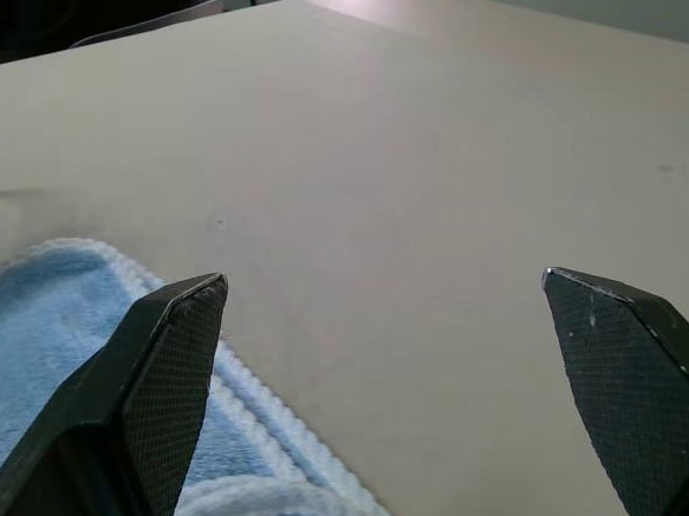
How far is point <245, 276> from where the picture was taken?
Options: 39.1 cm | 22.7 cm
22.7 cm
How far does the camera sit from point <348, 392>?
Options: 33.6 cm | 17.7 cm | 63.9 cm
17.7 cm
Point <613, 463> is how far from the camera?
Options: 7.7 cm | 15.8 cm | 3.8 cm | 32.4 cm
7.7 cm
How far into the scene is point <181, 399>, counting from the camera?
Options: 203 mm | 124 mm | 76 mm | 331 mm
76 mm
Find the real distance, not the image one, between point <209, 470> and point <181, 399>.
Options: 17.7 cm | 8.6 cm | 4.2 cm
8.6 cm
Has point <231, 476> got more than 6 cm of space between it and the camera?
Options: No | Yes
Yes
